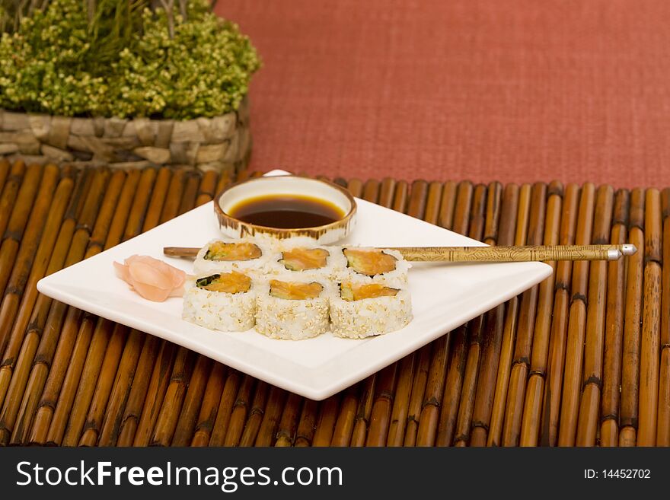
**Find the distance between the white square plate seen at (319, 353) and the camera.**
Roughly 0.688 metres

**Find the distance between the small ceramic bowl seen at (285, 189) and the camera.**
Roughly 0.810 metres

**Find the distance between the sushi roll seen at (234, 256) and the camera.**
Roughly 0.728 metres

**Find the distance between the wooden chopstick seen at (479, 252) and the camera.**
Roughly 0.743 metres

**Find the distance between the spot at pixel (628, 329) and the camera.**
Roughly 0.740 metres

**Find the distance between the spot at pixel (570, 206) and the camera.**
Roughly 0.831 metres

